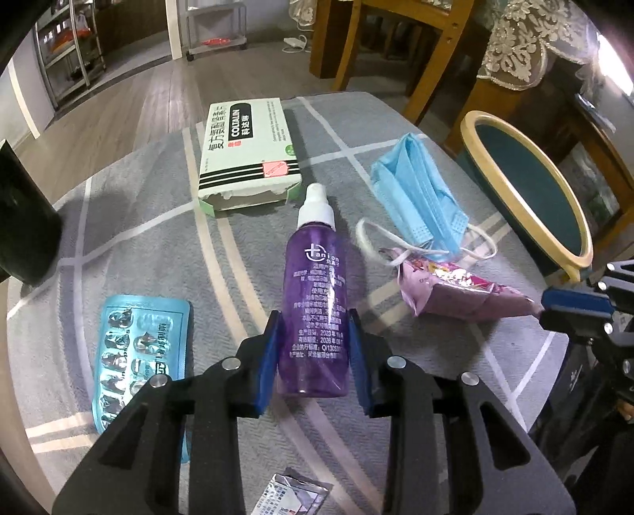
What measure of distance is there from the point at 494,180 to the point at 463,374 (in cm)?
19.6

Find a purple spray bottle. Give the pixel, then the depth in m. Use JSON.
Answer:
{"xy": [314, 285], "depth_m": 0.110}

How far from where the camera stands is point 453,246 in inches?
5.06

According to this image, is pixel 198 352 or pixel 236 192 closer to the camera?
pixel 198 352

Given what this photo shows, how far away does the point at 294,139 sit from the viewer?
0.20 metres

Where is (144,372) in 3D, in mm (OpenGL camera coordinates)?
(-92, -62, -98)

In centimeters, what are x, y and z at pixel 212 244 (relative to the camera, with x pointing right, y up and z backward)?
(-6.5, 1.0, -14.6)

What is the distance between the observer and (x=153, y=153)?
178 millimetres

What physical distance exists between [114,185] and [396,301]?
0.25 metres

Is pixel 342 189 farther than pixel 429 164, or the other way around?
pixel 342 189

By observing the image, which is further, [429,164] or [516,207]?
[516,207]

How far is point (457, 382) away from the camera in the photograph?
6.3 cm

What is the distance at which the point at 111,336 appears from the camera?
0.10 metres

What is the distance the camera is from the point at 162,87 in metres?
0.70

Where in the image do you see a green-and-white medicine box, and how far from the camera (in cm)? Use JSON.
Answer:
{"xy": [246, 150], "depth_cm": 16.0}

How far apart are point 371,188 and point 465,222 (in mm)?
77

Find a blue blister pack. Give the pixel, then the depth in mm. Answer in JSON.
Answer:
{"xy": [138, 349], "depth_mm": 104}

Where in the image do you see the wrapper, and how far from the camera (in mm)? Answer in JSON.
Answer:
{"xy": [455, 293], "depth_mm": 107}

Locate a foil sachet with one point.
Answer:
(293, 494)

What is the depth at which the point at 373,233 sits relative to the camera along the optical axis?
0.530 ft

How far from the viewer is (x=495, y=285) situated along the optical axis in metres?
0.12

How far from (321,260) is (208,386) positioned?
75mm

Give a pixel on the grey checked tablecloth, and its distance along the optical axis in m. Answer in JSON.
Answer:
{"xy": [158, 246], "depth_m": 0.140}
